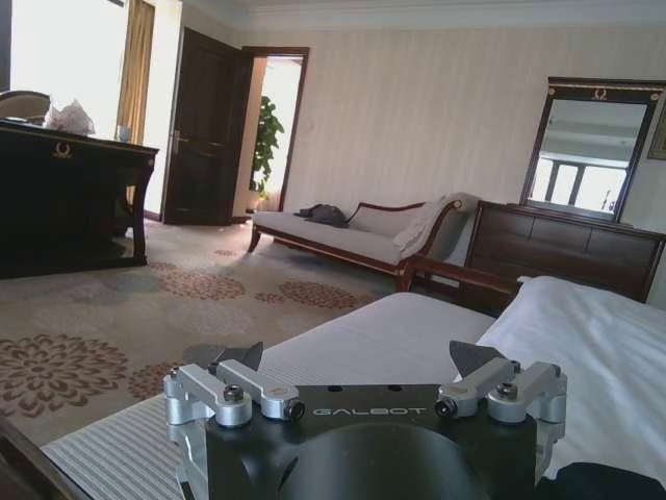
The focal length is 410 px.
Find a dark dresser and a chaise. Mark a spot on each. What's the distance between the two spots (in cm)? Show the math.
Dark dresser: at (73, 190), depth ≈ 264.1 cm
Chaise: at (382, 236), depth ≈ 350.6 cm
Gap in the image plane ≈ 211.5 cm
Depth gap = 350.6 - 264.1 = 86.5 cm
Distance = √(gap in the image plane² + depth gap²) = √(211.5² + 86.5²) = 228.5 cm
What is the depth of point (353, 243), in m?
3.36
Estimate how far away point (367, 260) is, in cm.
329.4
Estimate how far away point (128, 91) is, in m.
4.49
